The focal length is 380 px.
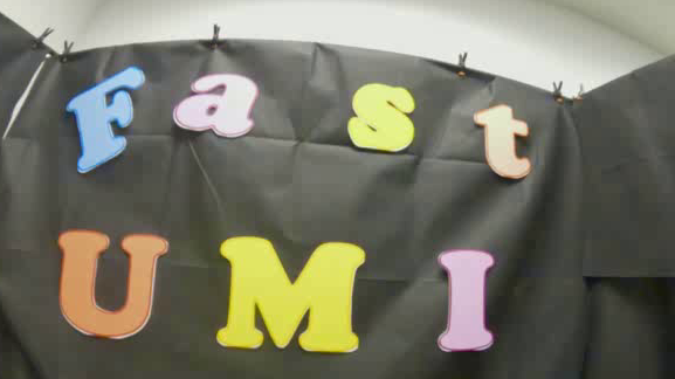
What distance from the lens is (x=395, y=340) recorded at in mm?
839

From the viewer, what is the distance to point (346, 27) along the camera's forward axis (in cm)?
117.6

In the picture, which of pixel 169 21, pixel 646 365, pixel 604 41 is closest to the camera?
pixel 646 365

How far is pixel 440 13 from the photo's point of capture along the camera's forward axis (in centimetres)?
125.8

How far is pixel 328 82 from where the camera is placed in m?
1.07

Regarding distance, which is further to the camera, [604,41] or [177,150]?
[604,41]

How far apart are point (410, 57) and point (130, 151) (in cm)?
88.5

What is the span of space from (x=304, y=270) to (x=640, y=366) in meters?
0.94

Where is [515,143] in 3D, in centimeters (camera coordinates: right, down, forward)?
(53.7, -19.0, 107.0)

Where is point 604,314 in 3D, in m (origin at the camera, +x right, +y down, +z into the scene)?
(0.763, 0.354, 0.816)

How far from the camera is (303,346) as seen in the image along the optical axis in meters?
0.81

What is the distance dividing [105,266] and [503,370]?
3.676 ft

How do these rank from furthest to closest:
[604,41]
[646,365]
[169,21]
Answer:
[604,41] > [169,21] > [646,365]

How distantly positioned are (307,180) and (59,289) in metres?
0.76

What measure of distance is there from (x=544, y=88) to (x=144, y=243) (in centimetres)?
138.8

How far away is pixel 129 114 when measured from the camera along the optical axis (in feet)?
3.26

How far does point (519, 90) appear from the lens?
1.14 meters

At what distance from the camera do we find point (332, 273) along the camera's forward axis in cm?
89.2

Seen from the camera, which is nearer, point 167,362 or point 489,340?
point 167,362

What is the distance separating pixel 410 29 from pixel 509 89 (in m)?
0.41

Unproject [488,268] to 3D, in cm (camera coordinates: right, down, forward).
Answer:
(40.2, 22.6, 92.4)

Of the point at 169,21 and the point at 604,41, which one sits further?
the point at 604,41

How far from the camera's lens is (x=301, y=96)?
1.04 m
